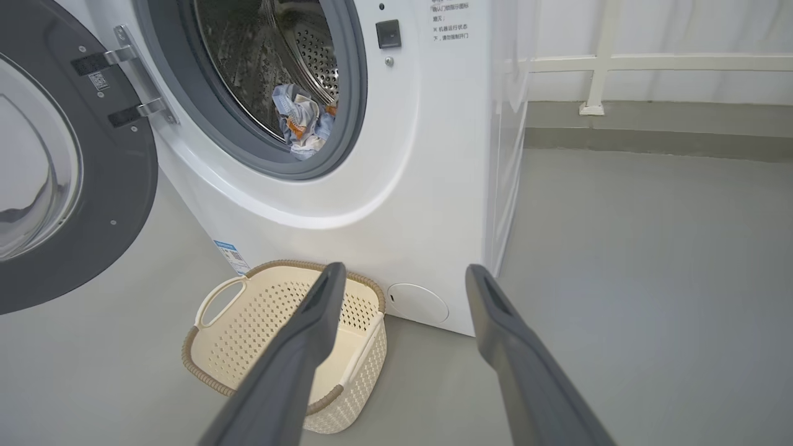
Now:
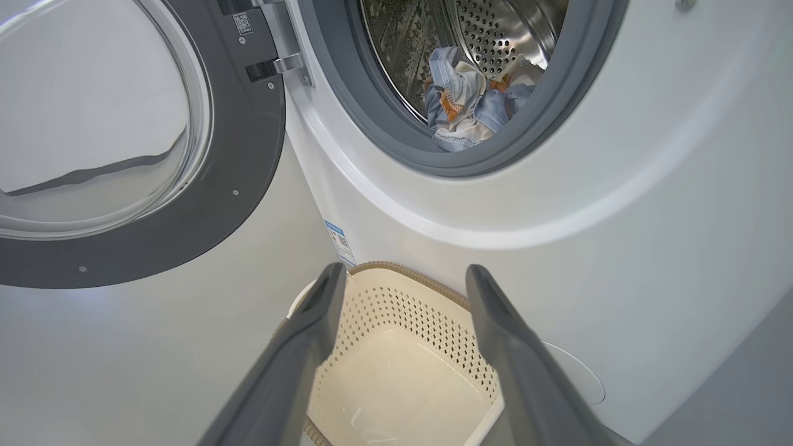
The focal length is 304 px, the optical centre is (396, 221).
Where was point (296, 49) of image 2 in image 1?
[157, 95]
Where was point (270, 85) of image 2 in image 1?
[133, 128]
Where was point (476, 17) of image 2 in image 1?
[314, 52]
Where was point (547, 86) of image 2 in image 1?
[342, 112]
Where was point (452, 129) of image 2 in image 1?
[302, 144]
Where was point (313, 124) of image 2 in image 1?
[184, 154]
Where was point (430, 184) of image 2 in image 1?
[294, 188]
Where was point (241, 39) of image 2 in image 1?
[100, 94]
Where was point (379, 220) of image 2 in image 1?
[262, 226]
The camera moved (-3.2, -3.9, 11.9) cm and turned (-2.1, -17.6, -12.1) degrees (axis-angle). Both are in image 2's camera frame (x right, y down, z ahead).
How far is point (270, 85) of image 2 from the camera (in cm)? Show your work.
Same point in image 1: (133, 128)
Lens distortion: too large to triangulate
Depth by eye ≈ 37.8 cm
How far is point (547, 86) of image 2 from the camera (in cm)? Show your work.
Same point in image 1: (342, 112)
Lens distortion: small
With the camera's turn undone = (342, 112) rotated by (2.1, 17.6, 12.1) degrees = (461, 100)
Disparity in x = 461 - 547 = -86 px
Pixels from centre = 461 - 396 = 65 px
Depth = (focal length · move right - pixels from centre · move ahead) / disparity = (304 · (-3.2) - 65 · 11.9) / (-86) = (-972.8 - 773.5) / (-86) = -1746.3 / (-86) = 20.3 cm
